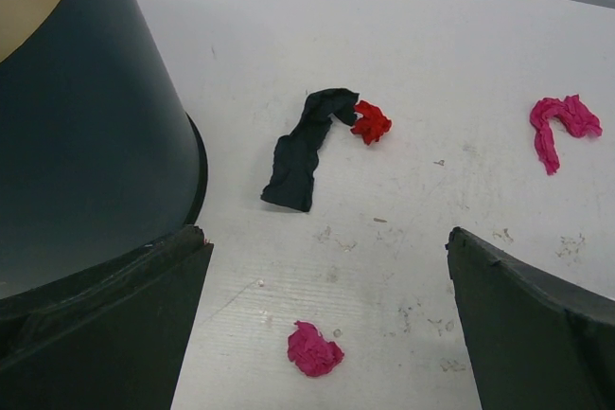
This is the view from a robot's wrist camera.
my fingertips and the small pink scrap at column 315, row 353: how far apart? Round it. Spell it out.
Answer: Twenty centimetres
